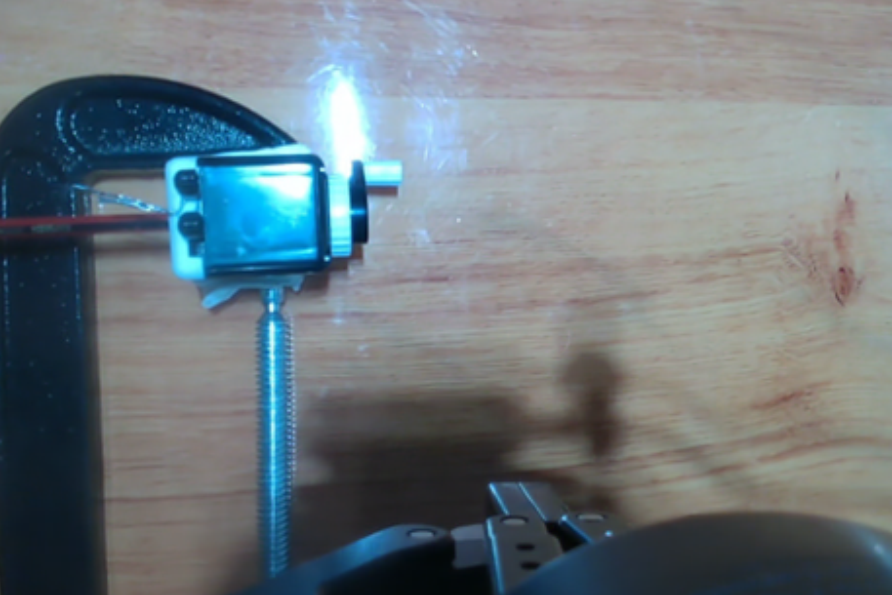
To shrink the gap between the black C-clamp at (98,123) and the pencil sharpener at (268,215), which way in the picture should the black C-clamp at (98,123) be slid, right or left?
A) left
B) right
B) right
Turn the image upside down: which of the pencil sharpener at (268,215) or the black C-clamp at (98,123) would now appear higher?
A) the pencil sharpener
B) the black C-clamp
A) the pencil sharpener
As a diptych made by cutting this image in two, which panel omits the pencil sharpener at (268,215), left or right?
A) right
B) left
A) right
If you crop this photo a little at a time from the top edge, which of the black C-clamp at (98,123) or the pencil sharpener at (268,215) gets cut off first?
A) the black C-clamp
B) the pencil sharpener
A) the black C-clamp
